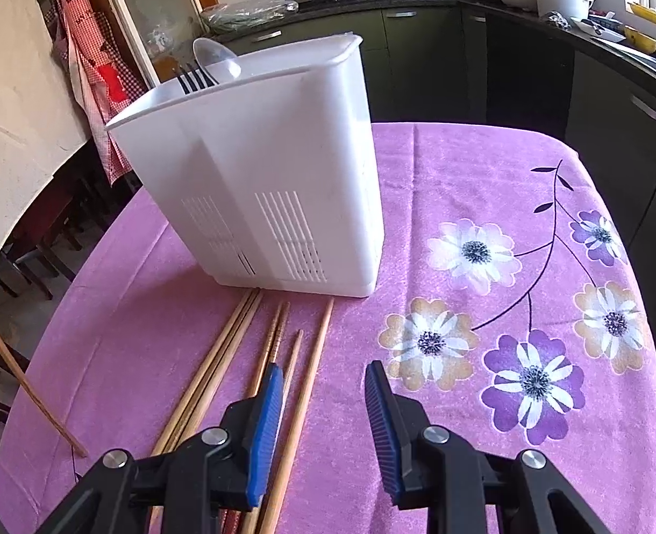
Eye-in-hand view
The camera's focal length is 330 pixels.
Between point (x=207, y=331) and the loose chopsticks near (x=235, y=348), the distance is 33 millimetres.
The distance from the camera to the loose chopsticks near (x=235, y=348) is 221 millimetres.
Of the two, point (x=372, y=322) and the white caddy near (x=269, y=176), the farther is point (x=372, y=322).
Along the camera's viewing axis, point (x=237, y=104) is 126 millimetres out.
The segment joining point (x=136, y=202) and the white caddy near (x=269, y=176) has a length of 361 millimetres.
